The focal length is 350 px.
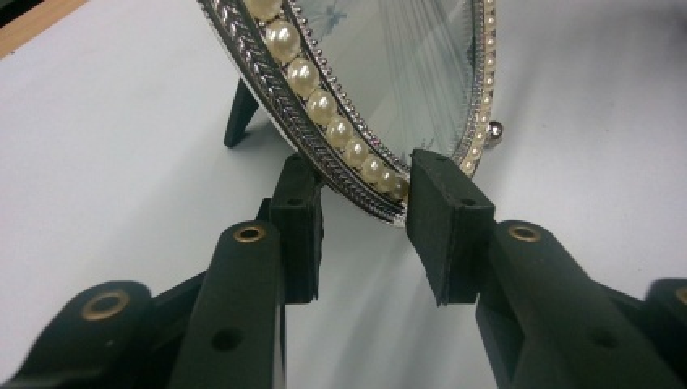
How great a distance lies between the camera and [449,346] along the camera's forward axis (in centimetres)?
12.4

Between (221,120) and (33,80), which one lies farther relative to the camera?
(33,80)

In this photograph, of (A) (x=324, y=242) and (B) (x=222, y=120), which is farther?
(B) (x=222, y=120)

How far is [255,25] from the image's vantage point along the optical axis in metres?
0.070

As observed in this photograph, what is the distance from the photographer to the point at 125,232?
0.163 m

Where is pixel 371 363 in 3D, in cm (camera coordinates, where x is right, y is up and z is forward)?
(1.0, -6.0, 12.3)

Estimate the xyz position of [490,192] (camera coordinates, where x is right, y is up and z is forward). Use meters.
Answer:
(0.065, 0.001, 0.157)

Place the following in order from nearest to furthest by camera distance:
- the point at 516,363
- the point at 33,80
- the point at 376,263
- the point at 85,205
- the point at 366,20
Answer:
the point at 516,363 → the point at 366,20 → the point at 376,263 → the point at 85,205 → the point at 33,80

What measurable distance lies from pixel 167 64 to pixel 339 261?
0.186m

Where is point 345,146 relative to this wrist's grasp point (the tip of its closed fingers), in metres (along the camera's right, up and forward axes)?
(-0.004, 0.007, -0.022)

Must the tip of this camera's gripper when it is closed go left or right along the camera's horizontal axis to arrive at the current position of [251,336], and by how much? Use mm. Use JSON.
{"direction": "left", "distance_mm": 18}

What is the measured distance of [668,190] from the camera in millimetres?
149

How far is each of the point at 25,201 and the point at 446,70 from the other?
21.3 centimetres

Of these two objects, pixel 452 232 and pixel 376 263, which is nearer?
pixel 452 232

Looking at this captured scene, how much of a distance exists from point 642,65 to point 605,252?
0.123 m

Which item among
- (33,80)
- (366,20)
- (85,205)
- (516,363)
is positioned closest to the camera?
(516,363)

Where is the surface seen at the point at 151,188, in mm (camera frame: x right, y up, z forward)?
(-97, 3, 176)

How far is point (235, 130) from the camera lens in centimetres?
18.1

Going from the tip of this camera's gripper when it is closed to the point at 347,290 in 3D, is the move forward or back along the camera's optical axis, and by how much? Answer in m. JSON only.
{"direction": "forward", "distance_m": 0.031}

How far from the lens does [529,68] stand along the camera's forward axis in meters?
0.198

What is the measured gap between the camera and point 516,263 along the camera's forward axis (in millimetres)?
65

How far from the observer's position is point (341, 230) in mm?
153

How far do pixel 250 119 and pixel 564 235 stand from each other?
0.156 metres

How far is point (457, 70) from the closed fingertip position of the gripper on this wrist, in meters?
0.060

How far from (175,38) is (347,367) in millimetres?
248

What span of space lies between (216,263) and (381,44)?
0.242 ft

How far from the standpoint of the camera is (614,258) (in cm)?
13.5
